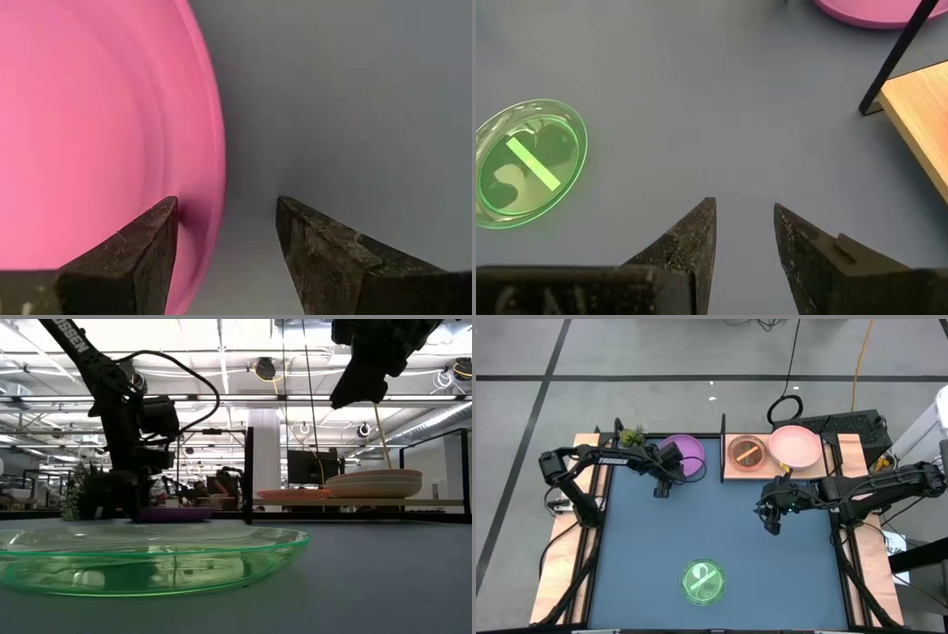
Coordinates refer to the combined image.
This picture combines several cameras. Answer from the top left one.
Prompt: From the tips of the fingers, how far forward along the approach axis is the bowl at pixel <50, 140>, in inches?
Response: 0.8 in

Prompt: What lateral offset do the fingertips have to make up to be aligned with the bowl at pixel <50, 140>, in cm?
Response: left by 7.6 cm

